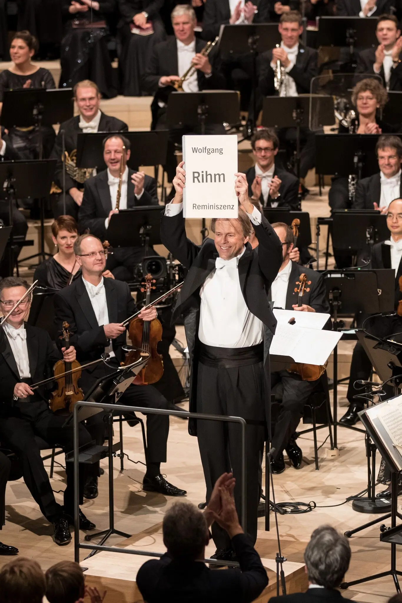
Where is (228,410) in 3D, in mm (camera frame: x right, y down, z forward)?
(120, 468, 8156)

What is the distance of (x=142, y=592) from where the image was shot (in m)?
5.78

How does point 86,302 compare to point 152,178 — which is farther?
point 152,178

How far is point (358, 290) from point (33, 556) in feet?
10.7

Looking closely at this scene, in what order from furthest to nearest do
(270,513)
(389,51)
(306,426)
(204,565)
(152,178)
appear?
(389,51), (152,178), (306,426), (270,513), (204,565)

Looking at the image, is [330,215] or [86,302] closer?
[86,302]

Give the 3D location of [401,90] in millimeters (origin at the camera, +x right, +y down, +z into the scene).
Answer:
(1980, -2079, 18703)

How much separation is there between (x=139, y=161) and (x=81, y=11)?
222 inches

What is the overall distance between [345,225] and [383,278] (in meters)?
1.71

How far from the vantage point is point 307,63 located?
19047mm

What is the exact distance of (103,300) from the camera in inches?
449

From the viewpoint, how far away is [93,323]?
11.2 metres

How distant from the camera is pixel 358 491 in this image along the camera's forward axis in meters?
10.9

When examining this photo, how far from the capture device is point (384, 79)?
61.5ft

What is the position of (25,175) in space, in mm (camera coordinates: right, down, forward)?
(-1328, -953, 14375)

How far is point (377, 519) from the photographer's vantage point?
8969 millimetres

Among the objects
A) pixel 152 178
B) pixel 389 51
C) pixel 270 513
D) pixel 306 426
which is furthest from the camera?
pixel 389 51

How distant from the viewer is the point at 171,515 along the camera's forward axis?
19.0 feet

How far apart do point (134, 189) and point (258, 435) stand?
6926mm

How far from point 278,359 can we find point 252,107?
9.55 m

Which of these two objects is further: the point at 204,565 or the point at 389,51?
the point at 389,51

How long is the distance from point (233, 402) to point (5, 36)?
13.5 metres

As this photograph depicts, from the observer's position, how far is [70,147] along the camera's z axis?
16.6 metres
